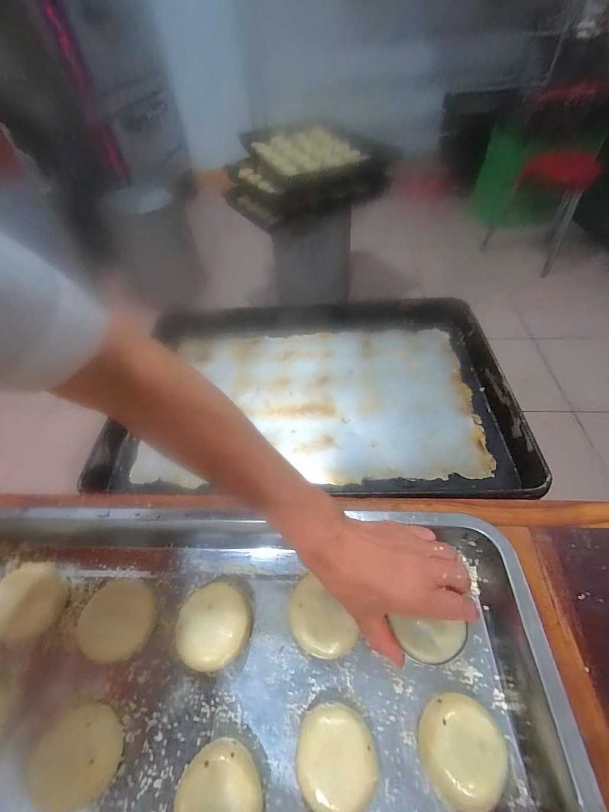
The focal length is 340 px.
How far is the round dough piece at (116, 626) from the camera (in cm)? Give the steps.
Edge pixels: (116, 579), (116, 663)
Actual size ~ 7.3 cm
Size in pixels = 663 - 579 = 84 px
Distance from the camera = focal length * actual size / size in pixels = 340 * 7.3 / 84 = 29.5 cm
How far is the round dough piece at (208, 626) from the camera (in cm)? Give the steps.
Edge pixels: (212, 581), (212, 673)
Actual size ~ 7.7 cm
Size in pixels = 673 - 581 = 92 px
Distance from the camera = focal length * actual size / size in pixels = 340 * 7.7 / 92 = 28.5 cm
